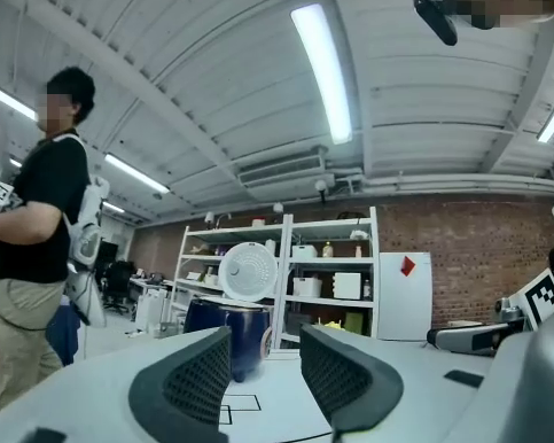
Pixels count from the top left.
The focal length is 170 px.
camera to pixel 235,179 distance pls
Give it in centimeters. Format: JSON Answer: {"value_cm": 269.6}
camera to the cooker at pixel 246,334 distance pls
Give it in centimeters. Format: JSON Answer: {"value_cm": 40.5}
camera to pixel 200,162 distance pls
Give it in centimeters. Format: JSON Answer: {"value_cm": 262.6}
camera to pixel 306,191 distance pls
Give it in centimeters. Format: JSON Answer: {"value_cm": 260.3}
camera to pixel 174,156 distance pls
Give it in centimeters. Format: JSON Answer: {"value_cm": 248.7}
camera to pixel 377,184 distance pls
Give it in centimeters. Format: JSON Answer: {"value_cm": 211.6}
